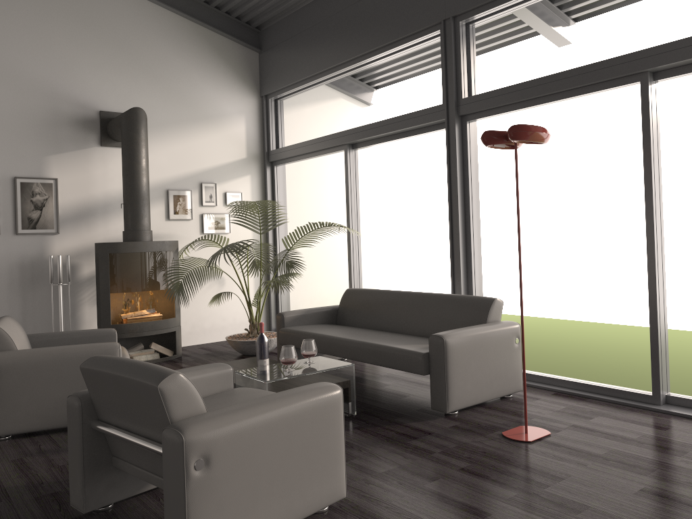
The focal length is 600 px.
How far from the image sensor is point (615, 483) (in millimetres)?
2785

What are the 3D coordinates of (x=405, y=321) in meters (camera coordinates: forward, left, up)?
(5.00, -0.50, -0.71)

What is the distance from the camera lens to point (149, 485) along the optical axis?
2.81 m

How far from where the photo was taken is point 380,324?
206 inches

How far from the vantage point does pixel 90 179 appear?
21.1ft

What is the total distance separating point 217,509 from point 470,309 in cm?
280

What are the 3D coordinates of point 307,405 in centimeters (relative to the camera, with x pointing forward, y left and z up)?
(249, 16, -70)

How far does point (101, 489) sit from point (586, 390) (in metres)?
3.29

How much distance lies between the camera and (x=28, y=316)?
6023 millimetres

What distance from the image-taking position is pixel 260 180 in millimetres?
7712

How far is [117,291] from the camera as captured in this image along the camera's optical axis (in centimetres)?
591

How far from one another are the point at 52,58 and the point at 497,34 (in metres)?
4.85

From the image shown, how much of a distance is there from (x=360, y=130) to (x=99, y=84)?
114 inches

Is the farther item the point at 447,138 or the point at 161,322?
the point at 161,322

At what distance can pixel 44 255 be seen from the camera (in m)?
6.13

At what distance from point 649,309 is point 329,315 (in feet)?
9.18

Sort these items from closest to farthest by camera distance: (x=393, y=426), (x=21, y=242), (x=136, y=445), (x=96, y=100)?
(x=136, y=445) < (x=393, y=426) < (x=21, y=242) < (x=96, y=100)

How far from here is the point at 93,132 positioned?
646 centimetres

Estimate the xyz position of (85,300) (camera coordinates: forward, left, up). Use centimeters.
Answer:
(636, 277, -68)

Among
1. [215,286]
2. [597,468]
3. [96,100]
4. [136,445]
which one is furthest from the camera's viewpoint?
[215,286]

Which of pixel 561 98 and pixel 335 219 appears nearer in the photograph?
pixel 561 98

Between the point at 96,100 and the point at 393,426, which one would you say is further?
the point at 96,100

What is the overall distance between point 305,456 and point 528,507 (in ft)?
3.25
